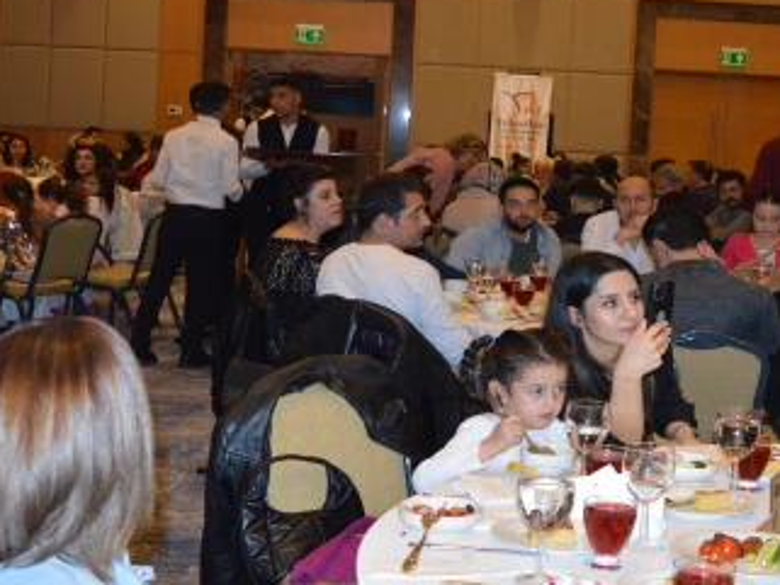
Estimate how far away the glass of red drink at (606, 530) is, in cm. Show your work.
Opposite edges: (610, 500), (610, 568)
Actual size ≈ 10.2 cm
Apparent size = 568 − 500 = 68 px
Focal length ≈ 1520 px
Distance from the camera = focal length × actual size ÷ apparent size = 1520 × 10.2 ÷ 68 = 228.0 cm
